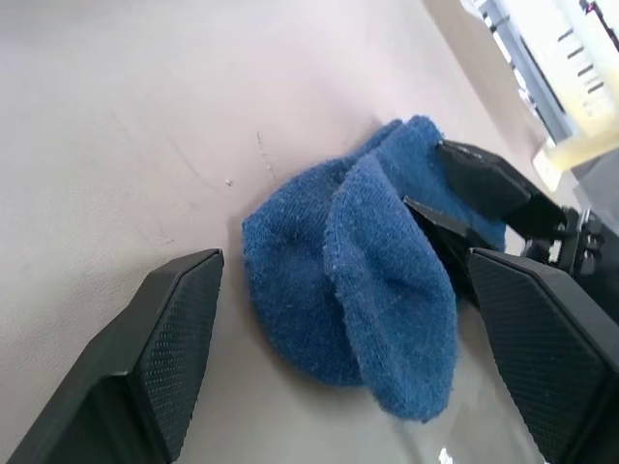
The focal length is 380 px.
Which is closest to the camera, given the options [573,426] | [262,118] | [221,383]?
[573,426]

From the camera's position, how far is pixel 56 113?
3.67 inches

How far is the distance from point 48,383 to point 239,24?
0.478 ft

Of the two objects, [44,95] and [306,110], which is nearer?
[44,95]

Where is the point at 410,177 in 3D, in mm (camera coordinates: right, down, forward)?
(48, -27, 182)

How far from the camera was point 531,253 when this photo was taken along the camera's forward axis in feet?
0.658

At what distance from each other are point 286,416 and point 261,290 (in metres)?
0.034

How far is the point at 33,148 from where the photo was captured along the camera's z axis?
8.7cm

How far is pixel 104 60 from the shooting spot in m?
0.108

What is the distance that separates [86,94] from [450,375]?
13.1 cm

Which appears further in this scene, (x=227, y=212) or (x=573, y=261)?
(x=573, y=261)

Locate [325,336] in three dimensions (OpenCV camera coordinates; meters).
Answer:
(0.004, 0.029, 0.107)

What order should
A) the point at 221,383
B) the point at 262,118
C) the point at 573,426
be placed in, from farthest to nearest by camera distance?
1. the point at 262,118
2. the point at 221,383
3. the point at 573,426

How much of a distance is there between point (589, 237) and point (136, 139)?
198 mm

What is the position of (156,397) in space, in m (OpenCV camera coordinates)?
(-0.026, 0.028, 0.063)

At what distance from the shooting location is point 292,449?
0.097 metres

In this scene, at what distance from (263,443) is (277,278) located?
0.042 meters

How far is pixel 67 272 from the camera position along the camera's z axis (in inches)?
3.18

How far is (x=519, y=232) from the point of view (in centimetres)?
20.4

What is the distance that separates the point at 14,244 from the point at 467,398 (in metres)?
0.163

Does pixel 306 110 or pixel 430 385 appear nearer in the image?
pixel 430 385

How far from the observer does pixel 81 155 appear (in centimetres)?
9.3

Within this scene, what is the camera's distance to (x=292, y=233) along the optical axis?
11.4 centimetres
